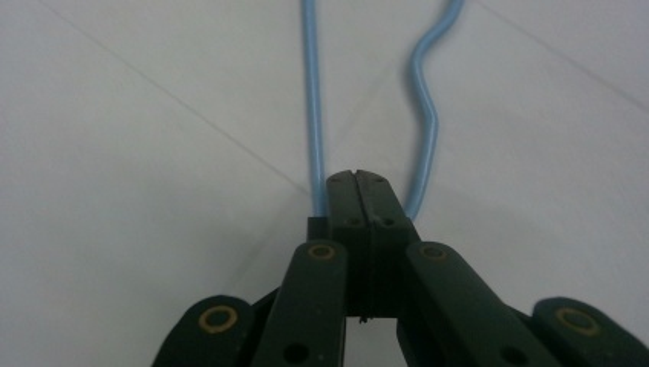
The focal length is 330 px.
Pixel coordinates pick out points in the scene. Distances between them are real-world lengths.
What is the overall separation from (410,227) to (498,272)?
0.179 ft

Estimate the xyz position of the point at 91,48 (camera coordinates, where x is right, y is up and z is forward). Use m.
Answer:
(-0.084, 0.048, 0.119)

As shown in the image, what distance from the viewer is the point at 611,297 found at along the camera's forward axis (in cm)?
10.7

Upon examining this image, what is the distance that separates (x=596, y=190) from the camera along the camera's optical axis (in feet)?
0.36

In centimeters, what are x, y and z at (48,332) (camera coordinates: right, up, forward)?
(-9.1, -4.9, 10.9)

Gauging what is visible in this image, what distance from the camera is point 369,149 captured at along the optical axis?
11.4cm

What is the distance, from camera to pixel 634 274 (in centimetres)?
10.8

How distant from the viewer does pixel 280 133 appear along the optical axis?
11.5cm

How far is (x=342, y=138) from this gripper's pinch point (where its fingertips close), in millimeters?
22

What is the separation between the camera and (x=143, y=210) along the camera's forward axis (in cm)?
11.3

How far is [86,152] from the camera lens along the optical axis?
115mm

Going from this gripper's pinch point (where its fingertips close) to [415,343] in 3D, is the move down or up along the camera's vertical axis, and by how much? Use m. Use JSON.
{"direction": "down", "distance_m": 0.026}

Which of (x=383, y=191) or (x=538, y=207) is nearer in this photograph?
(x=383, y=191)

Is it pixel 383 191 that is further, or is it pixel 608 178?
pixel 608 178

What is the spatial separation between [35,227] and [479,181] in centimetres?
15.2

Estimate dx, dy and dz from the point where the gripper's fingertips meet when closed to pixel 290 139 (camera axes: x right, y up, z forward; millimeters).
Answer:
(-20, 21, 2)

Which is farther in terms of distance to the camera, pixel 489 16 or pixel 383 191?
pixel 489 16

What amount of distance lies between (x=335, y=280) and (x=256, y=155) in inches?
2.56

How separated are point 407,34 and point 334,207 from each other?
75 millimetres

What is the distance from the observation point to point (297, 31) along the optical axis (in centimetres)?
11.8

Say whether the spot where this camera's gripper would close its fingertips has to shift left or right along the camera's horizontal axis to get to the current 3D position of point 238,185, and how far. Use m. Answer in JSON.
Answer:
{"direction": "left", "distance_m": 0.038}

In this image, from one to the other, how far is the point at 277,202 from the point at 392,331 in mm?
56

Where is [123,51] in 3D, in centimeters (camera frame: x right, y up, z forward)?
(-7.2, 4.7, 11.8)

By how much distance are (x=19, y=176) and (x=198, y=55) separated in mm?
74

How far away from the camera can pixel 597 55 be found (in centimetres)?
11.6
